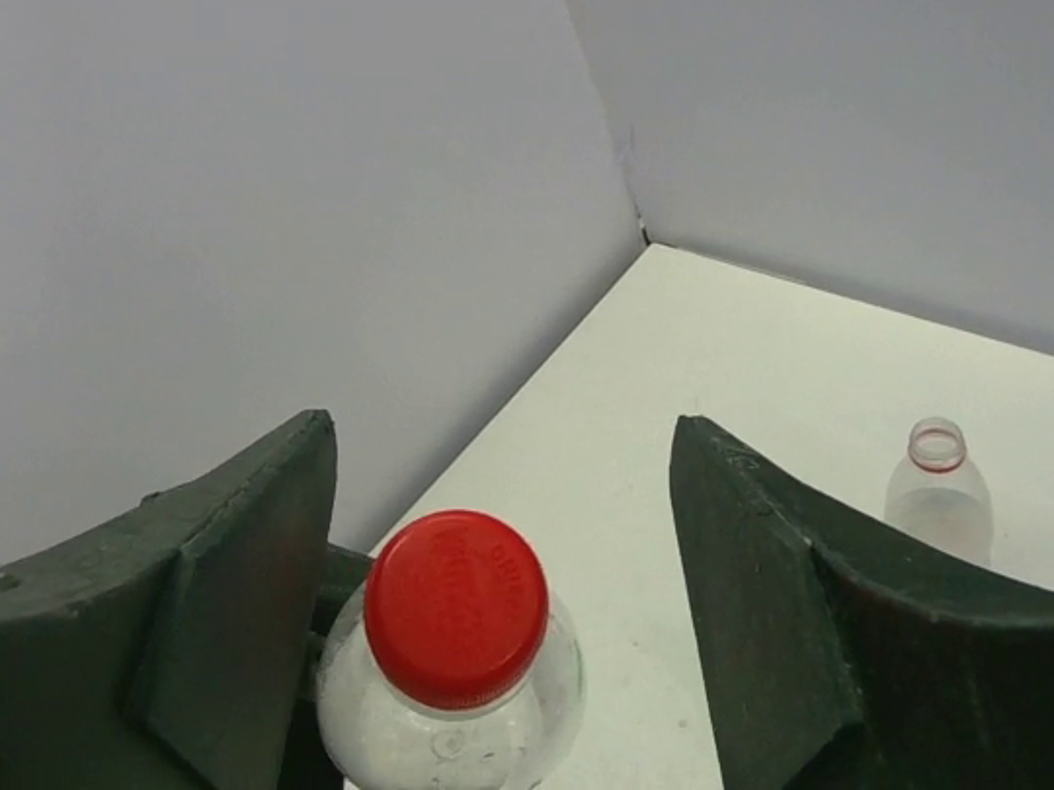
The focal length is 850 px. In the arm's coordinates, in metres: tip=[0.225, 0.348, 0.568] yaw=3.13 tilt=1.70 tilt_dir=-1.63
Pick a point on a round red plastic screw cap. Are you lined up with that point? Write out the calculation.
Round red plastic screw cap: pixel (455, 609)
Spot straight below the gripper: below the picture
Error right in the picture ≈ -0.012 m
Error up in the picture ≈ -0.026 m (as if seen from straight overhead; perspective puts the point's pixel above the landing spot)
Picture right, in the arm's axes = (cos(yaw), sin(yaw)) = (cos(3.13), sin(3.13)) = (-1.000, 0.012)
Picture up, in the arm's axes = (-sin(yaw), cos(yaw)) = (-0.012, -1.000)
Move = error right × picture right + error up × picture up = -0.012 × (-1.000, 0.012) + (-0.026) × (-0.012, -1.000) = (0.012, 0.026) m
Target = tip + move = (0.225, 0.348) + (0.012, 0.026) = (0.237, 0.374) m
Distance to move = √(0.012² + 0.026²) = 0.029 m
Lined up (within 0.02 m)? 0.029 ≥ 0.02, so no
